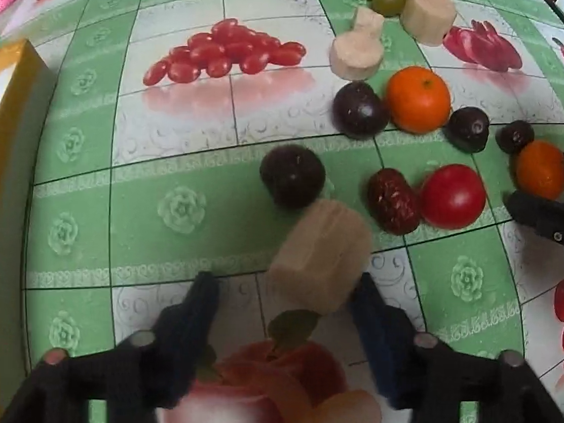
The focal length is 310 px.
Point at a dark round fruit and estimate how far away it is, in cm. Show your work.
Pixel: (291, 171)
Opposite edges: (268, 190), (320, 160)
Size in pixels = sqrt((320 - 268)^2 + (190 - 160)^2) = 60 px
Physical size ≈ 2.4 cm
Depth = focal length * physical size / size in pixels = 310 * 2.4 / 60 = 12.4 cm
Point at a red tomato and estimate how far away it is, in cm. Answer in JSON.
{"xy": [452, 196], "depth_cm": 11.4}
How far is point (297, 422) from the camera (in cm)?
10.3
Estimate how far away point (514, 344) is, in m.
0.11
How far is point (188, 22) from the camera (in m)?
0.18
